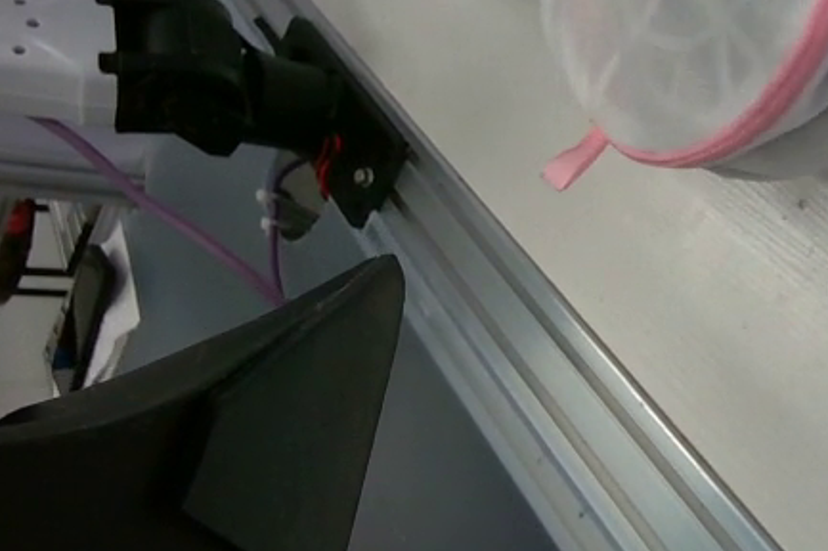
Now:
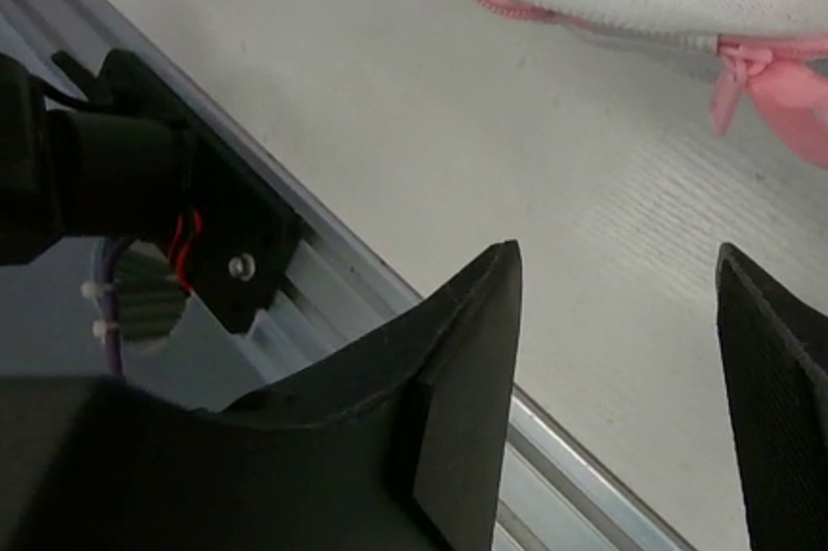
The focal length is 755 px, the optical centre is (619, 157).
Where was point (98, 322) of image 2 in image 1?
[265, 219]
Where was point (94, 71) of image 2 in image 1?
[280, 34]
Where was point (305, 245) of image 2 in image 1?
[409, 165]
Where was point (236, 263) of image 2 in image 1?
[360, 173]
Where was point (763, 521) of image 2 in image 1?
on the gripper
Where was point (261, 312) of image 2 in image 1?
[373, 213]
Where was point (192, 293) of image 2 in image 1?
[329, 197]
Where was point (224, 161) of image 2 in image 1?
[360, 100]
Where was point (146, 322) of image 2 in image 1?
[297, 221]
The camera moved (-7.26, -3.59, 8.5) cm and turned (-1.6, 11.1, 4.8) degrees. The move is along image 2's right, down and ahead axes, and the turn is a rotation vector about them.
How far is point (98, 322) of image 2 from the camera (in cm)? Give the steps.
Match in image 1: (265, 219)
Lens distortion: too large to triangulate
Depth ≈ 43.4 cm
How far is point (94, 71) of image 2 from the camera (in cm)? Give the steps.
Match in image 1: (280, 34)
Lens distortion: too large to triangulate
Depth ≈ 47.3 cm
